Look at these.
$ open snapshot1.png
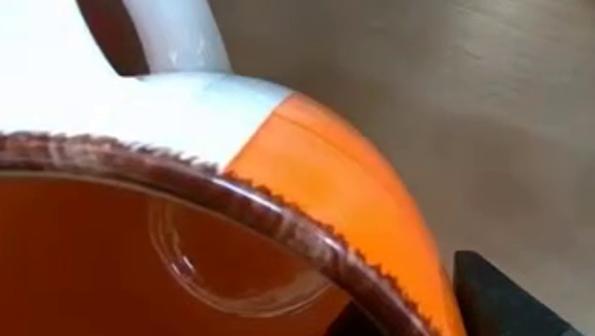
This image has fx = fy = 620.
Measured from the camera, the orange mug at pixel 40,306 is 12.0 centimetres away.
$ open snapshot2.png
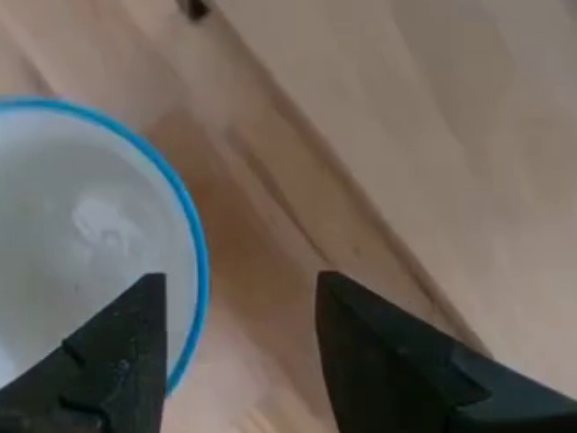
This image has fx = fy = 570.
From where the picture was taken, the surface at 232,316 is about 23.9 centimetres away.
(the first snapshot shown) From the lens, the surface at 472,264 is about 9.7 centimetres away.
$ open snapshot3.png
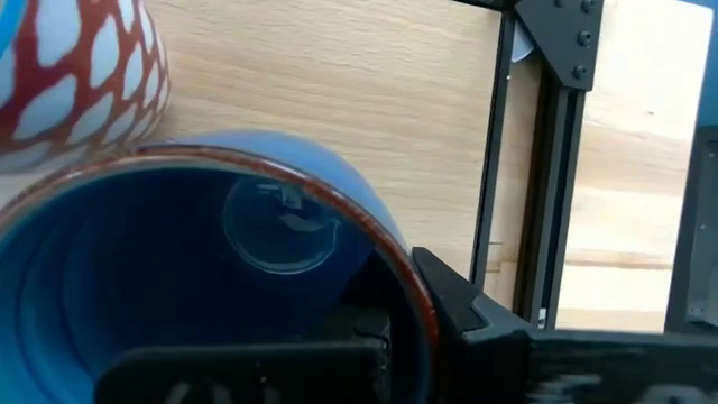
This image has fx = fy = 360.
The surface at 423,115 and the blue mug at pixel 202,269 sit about 12.3 centimetres from each other.
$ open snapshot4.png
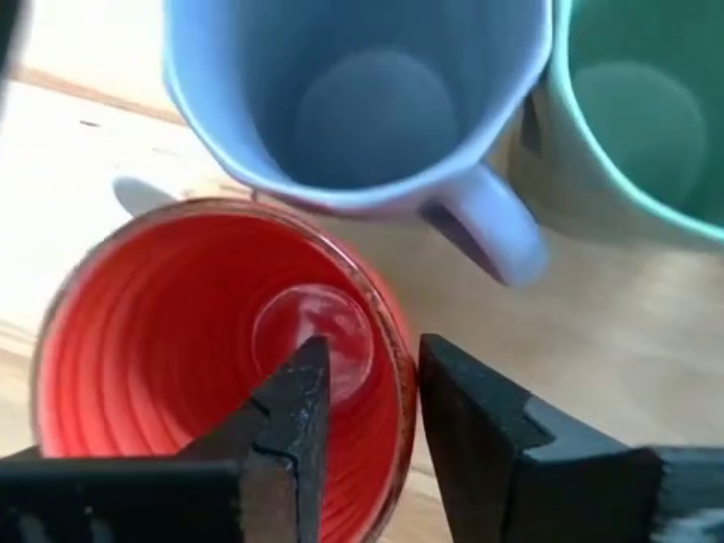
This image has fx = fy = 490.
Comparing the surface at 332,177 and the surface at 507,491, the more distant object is the surface at 332,177.
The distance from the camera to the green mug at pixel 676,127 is 19.7 centimetres.
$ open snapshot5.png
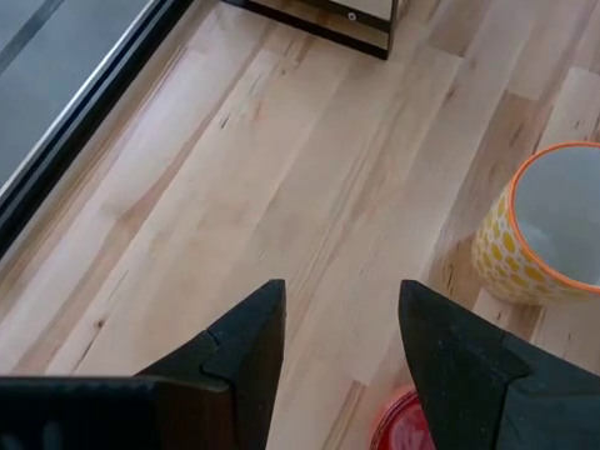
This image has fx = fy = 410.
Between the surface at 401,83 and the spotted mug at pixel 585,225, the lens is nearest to the spotted mug at pixel 585,225.
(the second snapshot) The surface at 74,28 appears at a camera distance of 22.6 centimetres.
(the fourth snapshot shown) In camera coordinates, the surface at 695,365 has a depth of 19.1 centimetres.
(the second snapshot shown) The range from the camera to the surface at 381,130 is 20.2 centimetres.
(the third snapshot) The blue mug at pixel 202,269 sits 13.2 centimetres from the camera.
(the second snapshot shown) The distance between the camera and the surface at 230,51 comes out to 23.8 centimetres.
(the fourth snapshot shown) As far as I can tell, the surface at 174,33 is 11.2 centimetres from the camera.
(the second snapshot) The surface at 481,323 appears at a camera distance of 20.9 centimetres.
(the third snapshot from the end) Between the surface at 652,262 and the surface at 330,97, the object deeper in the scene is the surface at 652,262.
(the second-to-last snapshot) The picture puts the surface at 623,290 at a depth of 19.4 centimetres.
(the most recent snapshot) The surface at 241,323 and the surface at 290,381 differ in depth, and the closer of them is the surface at 241,323.
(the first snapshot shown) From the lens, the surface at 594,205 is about 16.2 centimetres away.
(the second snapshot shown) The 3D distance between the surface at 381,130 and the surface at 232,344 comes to 10.6 centimetres.
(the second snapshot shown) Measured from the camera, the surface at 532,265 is 21.1 centimetres away.
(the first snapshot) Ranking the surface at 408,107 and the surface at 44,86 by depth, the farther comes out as the surface at 408,107.
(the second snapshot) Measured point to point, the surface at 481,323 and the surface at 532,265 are 2.6 centimetres apart.
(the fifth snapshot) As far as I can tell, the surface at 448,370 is 7.6 centimetres from the camera.
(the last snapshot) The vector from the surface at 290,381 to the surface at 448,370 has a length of 23.6 centimetres.
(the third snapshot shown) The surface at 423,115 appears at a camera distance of 18.2 centimetres.
